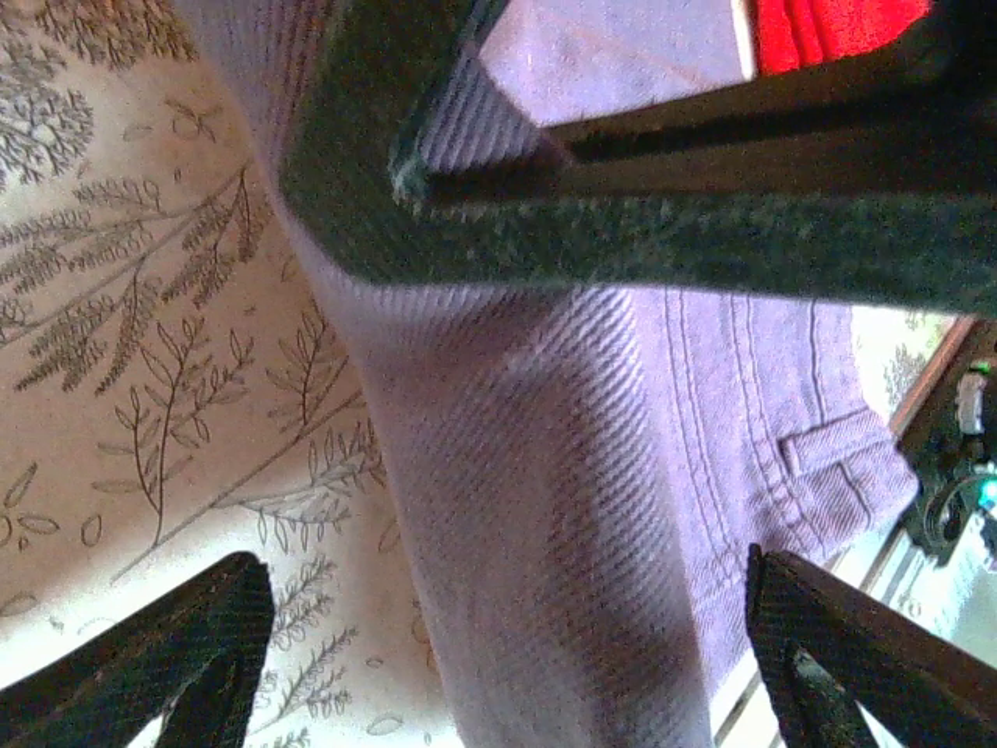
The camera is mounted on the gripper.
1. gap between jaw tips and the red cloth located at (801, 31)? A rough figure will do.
11 in
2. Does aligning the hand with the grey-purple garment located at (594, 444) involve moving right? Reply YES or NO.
YES
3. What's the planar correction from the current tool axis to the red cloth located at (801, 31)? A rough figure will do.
right 5 in, up 4 in
